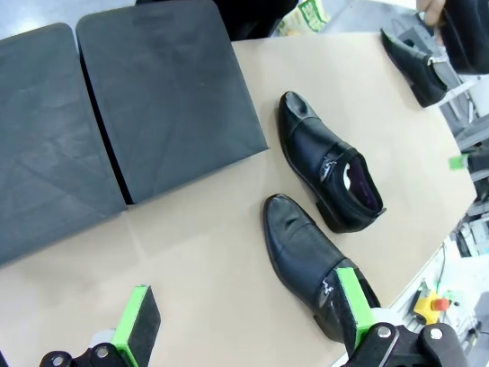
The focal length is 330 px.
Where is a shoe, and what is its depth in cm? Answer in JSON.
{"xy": [326, 163], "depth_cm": 50.8}
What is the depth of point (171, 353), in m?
0.40
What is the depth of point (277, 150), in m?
0.56
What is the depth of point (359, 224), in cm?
50.6
